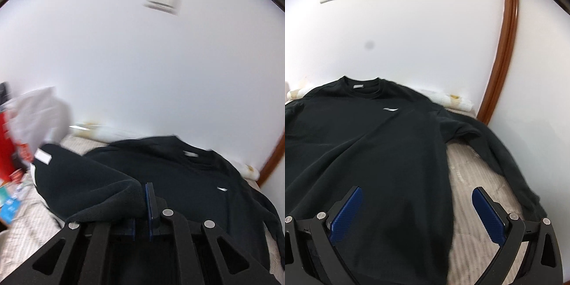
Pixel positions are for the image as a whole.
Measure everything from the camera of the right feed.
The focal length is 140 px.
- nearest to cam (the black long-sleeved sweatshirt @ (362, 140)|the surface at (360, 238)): The surface at (360, 238)
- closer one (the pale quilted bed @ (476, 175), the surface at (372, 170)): The surface at (372, 170)
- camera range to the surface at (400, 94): 19 inches
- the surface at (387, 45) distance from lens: 16 inches
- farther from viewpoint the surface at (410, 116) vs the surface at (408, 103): The surface at (408, 103)
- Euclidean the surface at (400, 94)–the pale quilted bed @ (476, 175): 15 inches
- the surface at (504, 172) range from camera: 11 inches
